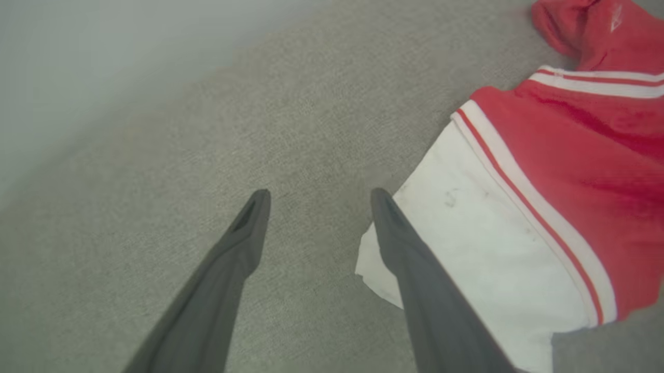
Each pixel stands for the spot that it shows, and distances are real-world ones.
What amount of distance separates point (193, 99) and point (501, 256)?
0.891 ft

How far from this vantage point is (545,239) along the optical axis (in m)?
0.15

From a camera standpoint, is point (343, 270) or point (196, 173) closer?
point (343, 270)

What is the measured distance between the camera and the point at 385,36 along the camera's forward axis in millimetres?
217

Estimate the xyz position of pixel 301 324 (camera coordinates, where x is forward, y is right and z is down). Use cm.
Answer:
(16.7, -1.9, 9.7)

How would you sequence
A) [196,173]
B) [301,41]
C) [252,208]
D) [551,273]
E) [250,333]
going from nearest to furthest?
1. [252,208]
2. [551,273]
3. [250,333]
4. [196,173]
5. [301,41]

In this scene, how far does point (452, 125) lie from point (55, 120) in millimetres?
481

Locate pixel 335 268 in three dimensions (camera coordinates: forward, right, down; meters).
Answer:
(0.172, 0.004, 0.061)

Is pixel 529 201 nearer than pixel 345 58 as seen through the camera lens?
Yes

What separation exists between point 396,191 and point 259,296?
0.12 metres

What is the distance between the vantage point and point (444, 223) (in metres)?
0.17

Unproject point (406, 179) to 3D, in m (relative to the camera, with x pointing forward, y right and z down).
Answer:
(0.181, 0.055, 0.000)

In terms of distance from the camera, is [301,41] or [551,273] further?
[301,41]

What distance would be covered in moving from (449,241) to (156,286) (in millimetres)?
212

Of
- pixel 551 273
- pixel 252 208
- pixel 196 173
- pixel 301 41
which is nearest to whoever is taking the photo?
pixel 252 208

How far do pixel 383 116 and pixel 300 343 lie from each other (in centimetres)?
17.0

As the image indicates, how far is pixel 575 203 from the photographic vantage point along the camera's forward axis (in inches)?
5.99

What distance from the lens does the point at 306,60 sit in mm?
222

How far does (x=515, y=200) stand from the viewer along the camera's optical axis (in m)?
0.16

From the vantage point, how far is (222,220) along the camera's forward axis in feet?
0.63

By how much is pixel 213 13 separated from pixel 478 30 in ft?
1.01

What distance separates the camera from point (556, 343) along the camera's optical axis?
0.15 meters

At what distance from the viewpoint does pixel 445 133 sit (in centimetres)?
17.3
